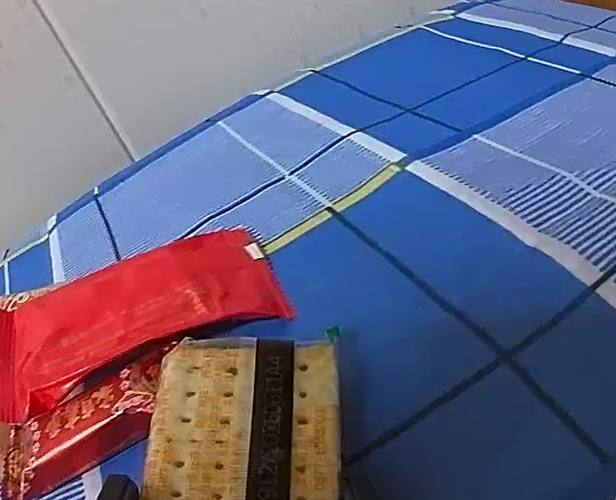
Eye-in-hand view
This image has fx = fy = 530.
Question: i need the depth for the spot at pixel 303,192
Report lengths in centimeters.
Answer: 25.5 cm

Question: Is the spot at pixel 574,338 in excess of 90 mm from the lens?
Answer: Yep

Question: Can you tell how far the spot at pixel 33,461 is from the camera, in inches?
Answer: 6.0 in

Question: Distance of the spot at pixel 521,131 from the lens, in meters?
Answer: 0.237 m

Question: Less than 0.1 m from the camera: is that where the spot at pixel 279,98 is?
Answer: Nope

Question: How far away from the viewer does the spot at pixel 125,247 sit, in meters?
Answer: 0.276 m

